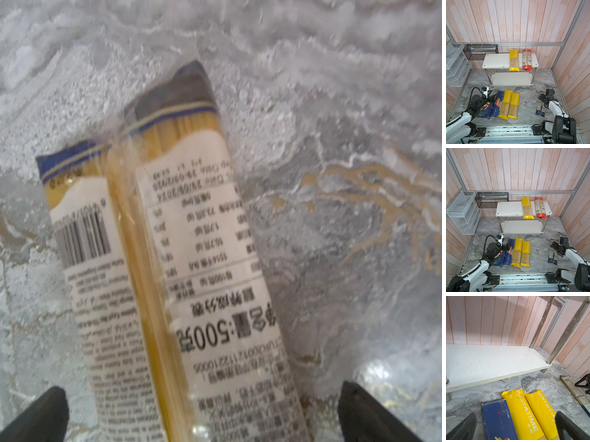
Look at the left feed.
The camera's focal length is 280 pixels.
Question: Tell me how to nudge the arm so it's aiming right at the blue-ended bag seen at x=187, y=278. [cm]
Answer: left: 0.3 cm, then up: 3.1 cm

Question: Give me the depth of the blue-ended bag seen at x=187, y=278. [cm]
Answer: approx. 10.2 cm

